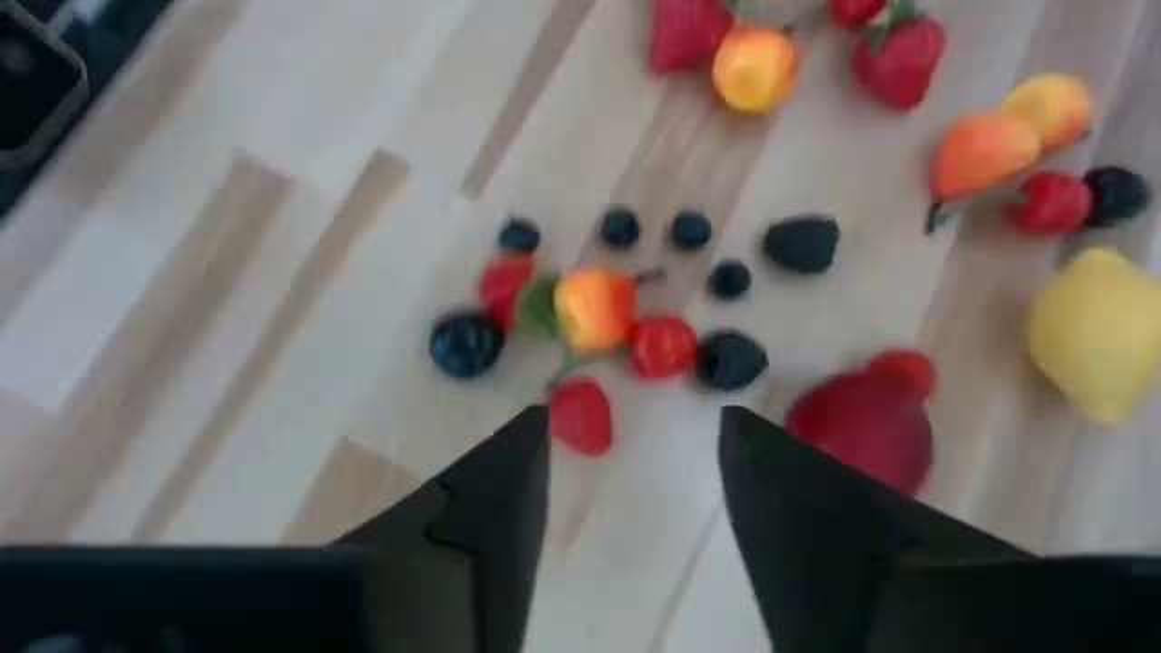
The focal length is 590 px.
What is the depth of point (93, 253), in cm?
21.2
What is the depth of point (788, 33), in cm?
25.2
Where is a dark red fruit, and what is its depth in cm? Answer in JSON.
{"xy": [869, 421], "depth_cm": 18.6}
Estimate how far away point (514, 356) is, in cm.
21.9
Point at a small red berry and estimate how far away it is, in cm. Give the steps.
Location: (581, 416)
Endpoints: (581, 378), (581, 452)
Apparent span = 452 - 378 = 74 px
Actual span ≈ 2.5 cm
Depth = focal length * actual span / apparent span = 590 * 2.5 / 74 = 19.9 cm
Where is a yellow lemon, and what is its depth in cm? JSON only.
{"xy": [1102, 331], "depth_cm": 20.6}
